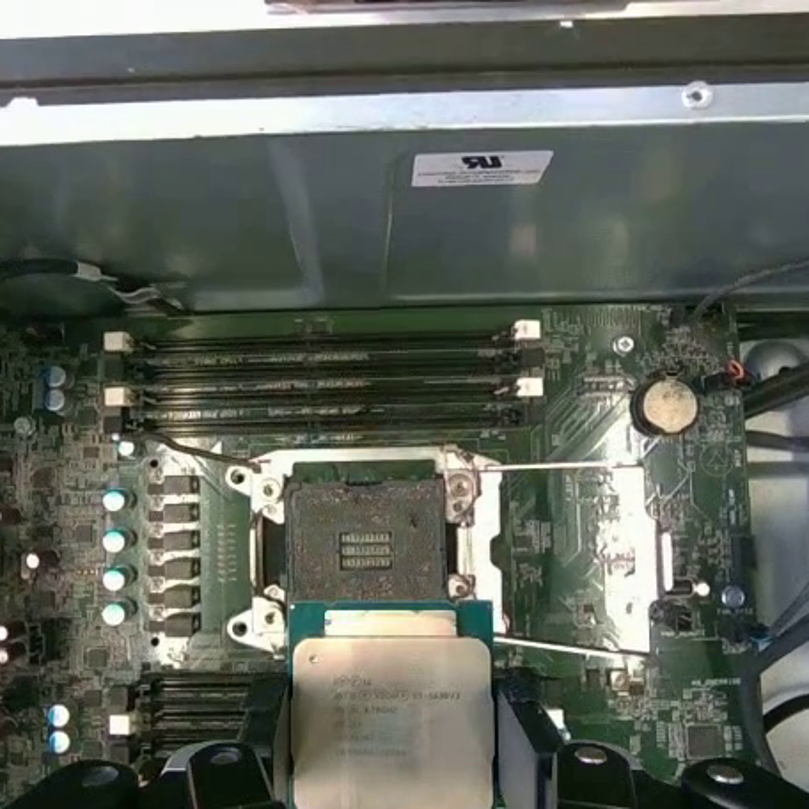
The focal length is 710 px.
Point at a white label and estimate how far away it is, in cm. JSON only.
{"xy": [483, 167], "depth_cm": 15.8}
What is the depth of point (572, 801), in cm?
9.7
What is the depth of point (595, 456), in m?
0.262
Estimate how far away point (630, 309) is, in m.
0.266
